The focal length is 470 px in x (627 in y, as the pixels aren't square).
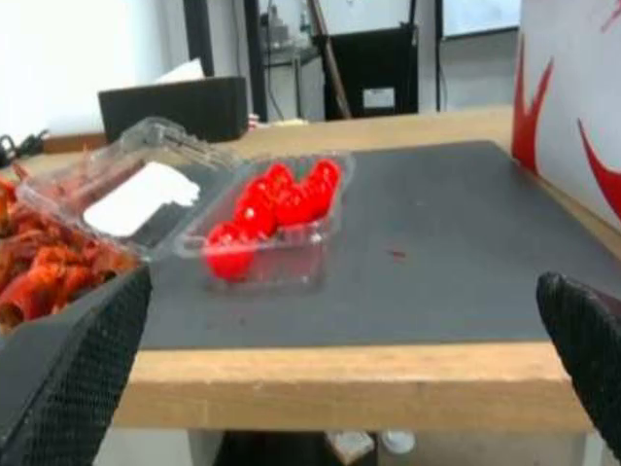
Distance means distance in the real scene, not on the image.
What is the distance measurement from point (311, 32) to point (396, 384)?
264.1cm

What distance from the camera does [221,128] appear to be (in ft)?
2.56

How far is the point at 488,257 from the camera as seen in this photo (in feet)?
1.03

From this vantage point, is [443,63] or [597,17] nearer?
[597,17]

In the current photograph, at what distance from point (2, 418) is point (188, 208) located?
321 millimetres

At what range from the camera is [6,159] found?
2.618 ft

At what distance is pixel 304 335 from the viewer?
25.8 cm

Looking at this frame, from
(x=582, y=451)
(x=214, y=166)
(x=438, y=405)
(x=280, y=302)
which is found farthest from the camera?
(x=582, y=451)

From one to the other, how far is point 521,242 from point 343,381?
0.562 ft

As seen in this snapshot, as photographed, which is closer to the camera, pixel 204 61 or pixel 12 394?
pixel 12 394

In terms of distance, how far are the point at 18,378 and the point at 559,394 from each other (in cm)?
21.0

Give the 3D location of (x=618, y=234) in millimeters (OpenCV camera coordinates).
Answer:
(205, 1, 318)

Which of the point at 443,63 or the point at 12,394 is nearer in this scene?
the point at 12,394

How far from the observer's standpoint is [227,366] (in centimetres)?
24.2

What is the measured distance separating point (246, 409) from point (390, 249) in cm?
15.0

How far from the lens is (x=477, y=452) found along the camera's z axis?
50.55 inches

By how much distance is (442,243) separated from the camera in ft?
1.12

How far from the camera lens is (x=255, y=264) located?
11.70 inches

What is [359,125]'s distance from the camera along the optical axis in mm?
800

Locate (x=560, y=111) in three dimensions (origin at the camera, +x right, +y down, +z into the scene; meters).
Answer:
(0.190, -0.069, 0.366)

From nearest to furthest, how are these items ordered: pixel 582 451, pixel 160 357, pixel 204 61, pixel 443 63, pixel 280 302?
pixel 160 357 < pixel 280 302 < pixel 582 451 < pixel 204 61 < pixel 443 63

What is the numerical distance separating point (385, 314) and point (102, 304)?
19.1cm

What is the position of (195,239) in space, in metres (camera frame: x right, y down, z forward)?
(-0.072, 0.003, 0.297)
